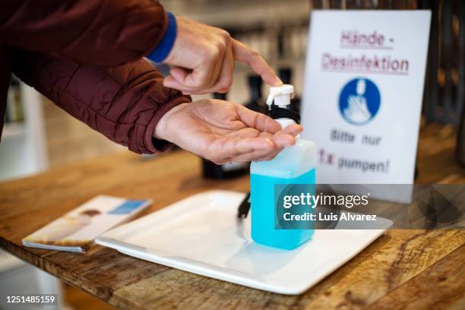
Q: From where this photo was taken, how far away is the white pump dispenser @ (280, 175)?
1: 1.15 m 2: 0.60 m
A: 1
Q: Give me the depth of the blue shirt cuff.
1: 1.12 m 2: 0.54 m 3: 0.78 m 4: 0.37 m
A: 1
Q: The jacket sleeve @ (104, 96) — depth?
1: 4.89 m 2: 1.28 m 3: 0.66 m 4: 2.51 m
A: 2
